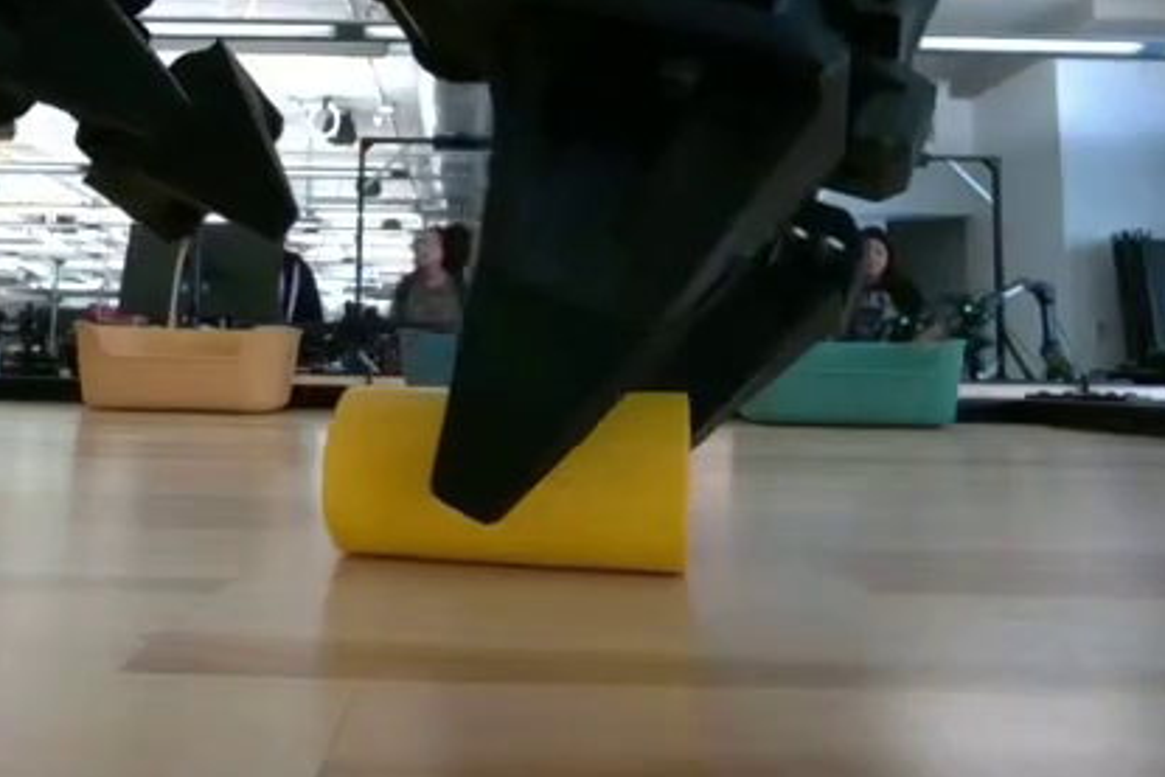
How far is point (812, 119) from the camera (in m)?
0.112
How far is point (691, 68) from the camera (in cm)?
12.0
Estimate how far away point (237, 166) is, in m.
0.251
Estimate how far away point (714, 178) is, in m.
0.116
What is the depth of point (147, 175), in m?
0.263
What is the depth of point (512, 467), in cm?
12.7
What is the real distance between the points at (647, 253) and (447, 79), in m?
0.113
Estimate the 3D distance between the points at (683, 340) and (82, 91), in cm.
13.6
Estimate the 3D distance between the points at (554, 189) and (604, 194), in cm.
0.8
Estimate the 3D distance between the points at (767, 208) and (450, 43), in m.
0.108
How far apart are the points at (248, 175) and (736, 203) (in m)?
0.164
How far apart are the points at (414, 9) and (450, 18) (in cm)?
0.8
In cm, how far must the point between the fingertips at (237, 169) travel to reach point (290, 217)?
2.6
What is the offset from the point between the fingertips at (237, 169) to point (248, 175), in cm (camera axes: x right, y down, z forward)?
-0.5, -0.2, 3.1
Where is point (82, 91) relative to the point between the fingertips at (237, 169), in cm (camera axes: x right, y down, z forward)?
-2.7, -1.4, -2.4
